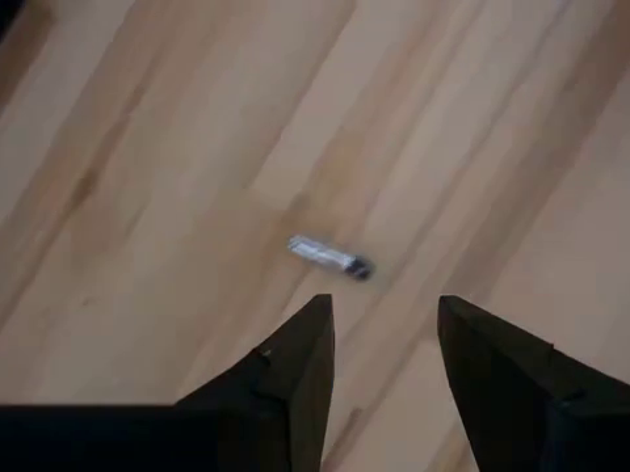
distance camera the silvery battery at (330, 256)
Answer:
Roughly 217 millimetres.
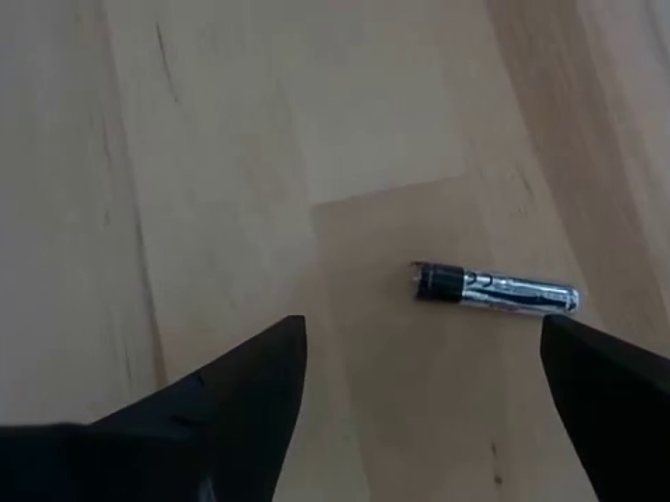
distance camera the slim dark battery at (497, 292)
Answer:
Roughly 119 millimetres.
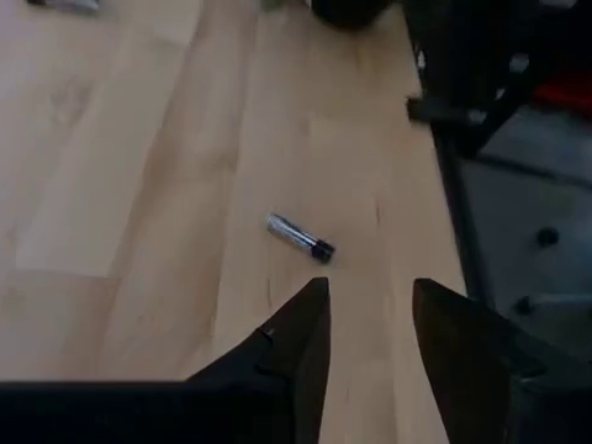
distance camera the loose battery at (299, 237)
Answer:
Roughly 230 millimetres.
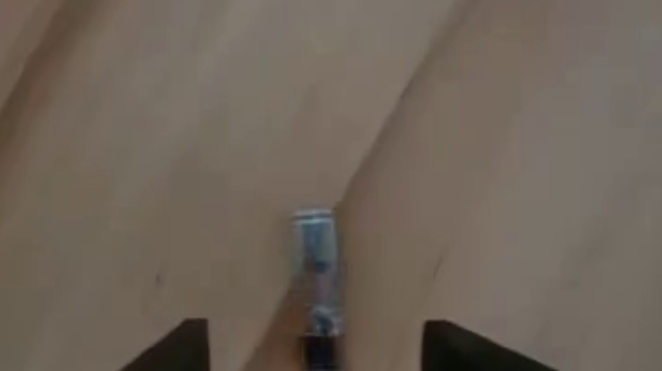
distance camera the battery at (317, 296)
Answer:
Roughly 150 millimetres.
